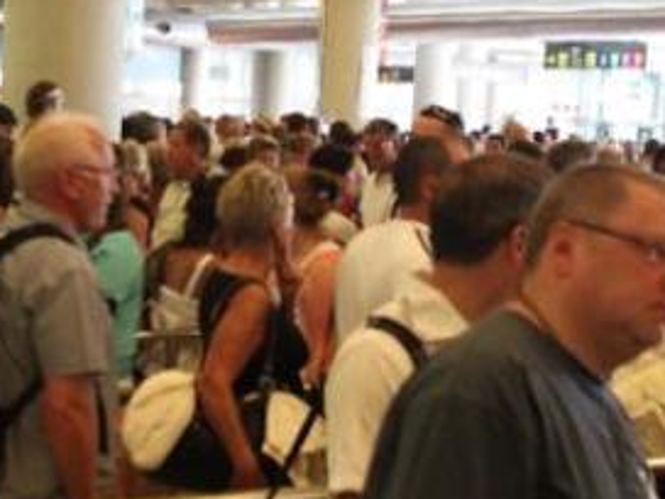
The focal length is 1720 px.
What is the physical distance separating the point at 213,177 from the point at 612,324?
531 cm

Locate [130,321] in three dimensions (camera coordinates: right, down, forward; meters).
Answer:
(-0.71, 0.26, 6.06)

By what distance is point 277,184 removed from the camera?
518cm

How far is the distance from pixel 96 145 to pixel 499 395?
2.25 m

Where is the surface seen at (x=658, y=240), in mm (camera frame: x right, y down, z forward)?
(426, -10, 2349)

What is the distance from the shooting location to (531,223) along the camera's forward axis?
2.48m

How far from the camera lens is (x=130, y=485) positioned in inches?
228

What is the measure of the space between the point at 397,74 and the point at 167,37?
25.8ft

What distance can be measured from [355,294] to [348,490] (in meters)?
1.48

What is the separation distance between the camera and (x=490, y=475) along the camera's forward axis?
7.03 feet

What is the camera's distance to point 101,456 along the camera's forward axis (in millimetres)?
4449

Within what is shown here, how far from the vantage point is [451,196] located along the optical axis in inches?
125

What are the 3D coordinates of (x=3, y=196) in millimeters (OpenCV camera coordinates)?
(-1253, -203, 6475)

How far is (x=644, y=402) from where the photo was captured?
5436mm

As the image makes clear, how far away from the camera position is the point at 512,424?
2.17 m

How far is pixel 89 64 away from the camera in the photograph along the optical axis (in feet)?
38.1
